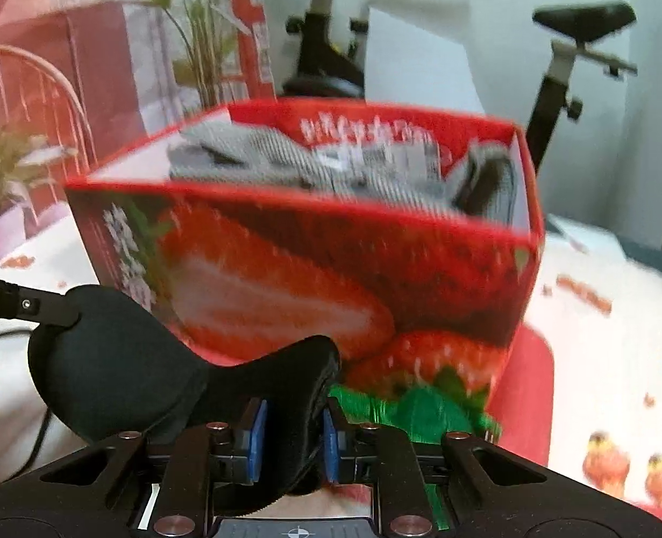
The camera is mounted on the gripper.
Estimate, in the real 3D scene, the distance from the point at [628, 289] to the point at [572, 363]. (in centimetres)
It's about 15.1 centimetres.

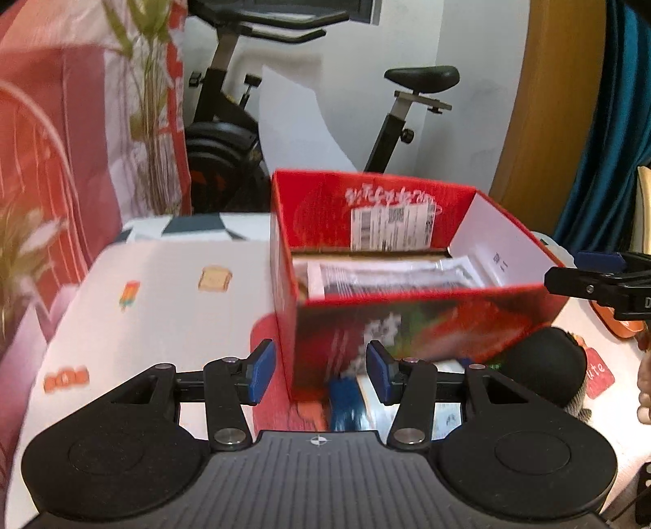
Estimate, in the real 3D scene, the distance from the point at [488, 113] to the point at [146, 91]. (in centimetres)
It's about 92.1 centimetres.

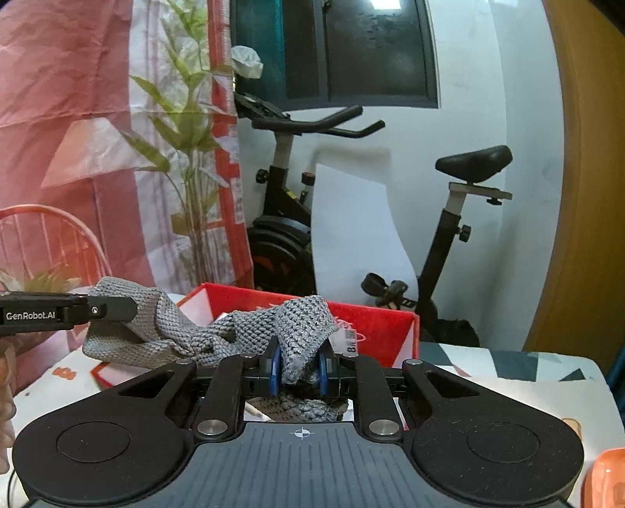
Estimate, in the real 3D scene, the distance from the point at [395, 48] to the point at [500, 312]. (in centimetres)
It's about 115.8 centimetres.

